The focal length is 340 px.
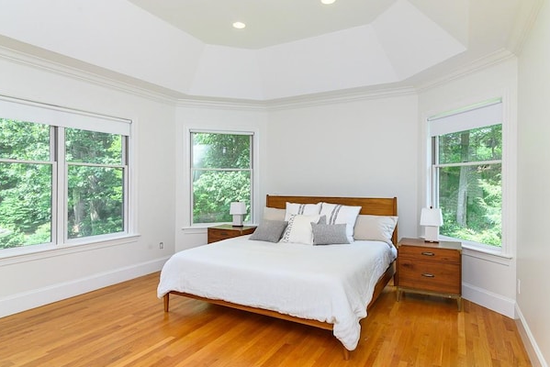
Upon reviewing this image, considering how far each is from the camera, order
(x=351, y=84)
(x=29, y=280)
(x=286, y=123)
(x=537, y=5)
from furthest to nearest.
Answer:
(x=286, y=123) → (x=351, y=84) → (x=29, y=280) → (x=537, y=5)

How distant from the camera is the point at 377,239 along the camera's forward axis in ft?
13.1

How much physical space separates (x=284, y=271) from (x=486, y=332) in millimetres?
1845

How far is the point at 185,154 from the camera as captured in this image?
5.29 meters

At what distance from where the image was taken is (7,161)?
3403 mm

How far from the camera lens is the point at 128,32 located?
364 cm

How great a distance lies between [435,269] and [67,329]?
11.7ft

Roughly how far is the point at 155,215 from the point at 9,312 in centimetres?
200

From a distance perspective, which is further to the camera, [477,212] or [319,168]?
[319,168]

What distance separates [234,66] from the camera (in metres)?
4.80

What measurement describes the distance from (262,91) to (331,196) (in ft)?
6.29

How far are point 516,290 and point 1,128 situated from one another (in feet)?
17.1

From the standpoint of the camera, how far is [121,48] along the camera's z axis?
3738 mm

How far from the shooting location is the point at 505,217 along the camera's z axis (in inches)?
131

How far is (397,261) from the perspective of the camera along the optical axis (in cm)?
373

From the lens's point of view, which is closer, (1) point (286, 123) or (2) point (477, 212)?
(2) point (477, 212)

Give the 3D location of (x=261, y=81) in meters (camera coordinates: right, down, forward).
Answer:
(-0.21, -1.54, 5.03)

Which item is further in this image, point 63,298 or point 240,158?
point 240,158

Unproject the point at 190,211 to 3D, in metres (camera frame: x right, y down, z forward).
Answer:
(-1.34, 0.44, 5.36)

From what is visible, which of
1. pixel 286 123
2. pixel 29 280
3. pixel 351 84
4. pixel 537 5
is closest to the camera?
pixel 537 5

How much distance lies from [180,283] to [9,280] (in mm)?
1687

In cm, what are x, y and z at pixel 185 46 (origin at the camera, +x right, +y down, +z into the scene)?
(-114, -176, 431)

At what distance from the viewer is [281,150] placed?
218 inches
